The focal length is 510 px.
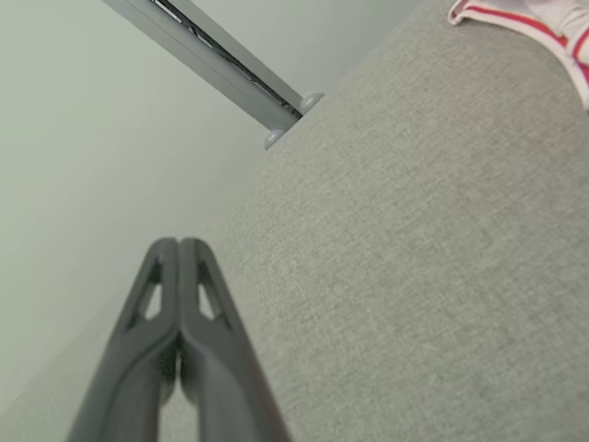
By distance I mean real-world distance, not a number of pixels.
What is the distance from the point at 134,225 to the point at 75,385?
0.392 m

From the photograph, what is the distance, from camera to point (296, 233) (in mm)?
315

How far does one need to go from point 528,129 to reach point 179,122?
0.544m

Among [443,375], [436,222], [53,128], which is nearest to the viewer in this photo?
[443,375]

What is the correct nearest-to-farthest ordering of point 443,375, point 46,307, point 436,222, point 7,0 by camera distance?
point 443,375 < point 436,222 < point 7,0 < point 46,307

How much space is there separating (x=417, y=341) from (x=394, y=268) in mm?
39

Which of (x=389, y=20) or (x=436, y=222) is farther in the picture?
(x=389, y=20)

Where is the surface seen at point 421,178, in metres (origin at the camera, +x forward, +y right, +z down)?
(0.265, 0.059, -0.021)

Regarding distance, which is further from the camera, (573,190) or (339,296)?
(339,296)

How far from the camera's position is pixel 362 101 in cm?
36.0

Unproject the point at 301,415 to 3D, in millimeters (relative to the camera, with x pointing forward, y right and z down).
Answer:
(232, 3, 87)

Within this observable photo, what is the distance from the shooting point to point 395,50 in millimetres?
370

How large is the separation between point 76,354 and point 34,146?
1.156ft

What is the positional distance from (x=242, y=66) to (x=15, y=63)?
30.3cm

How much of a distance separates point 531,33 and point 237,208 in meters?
0.220

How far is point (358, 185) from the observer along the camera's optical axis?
300 mm

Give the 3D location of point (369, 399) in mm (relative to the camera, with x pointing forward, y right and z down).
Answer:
(213, 29, 71)

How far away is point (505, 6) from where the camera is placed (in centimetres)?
28.8

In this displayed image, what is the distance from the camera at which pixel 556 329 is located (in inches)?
7.21

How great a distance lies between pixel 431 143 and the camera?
0.275m

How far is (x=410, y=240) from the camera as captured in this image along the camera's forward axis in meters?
0.246

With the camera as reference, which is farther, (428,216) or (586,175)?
(428,216)

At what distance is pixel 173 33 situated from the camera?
0.634 m
